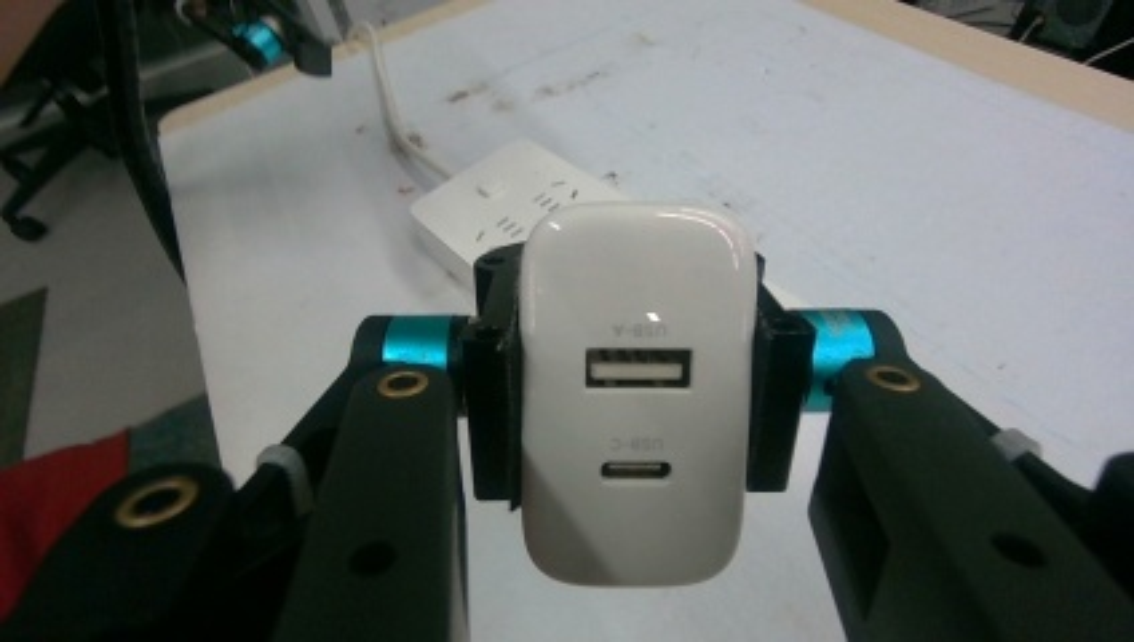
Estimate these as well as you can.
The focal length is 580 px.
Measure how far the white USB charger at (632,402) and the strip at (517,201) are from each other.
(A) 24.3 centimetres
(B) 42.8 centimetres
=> A
